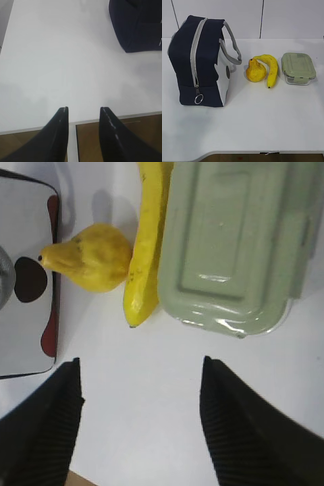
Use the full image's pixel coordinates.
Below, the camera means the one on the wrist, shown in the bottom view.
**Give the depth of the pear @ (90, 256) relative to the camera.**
0.310 m.

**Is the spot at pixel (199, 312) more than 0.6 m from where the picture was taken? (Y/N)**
N.

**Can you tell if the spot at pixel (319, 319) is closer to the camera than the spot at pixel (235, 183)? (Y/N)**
N.

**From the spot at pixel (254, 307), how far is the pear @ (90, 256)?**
0.165 m.

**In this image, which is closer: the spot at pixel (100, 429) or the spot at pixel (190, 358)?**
The spot at pixel (190, 358).

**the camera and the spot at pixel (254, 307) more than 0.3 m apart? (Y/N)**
N.

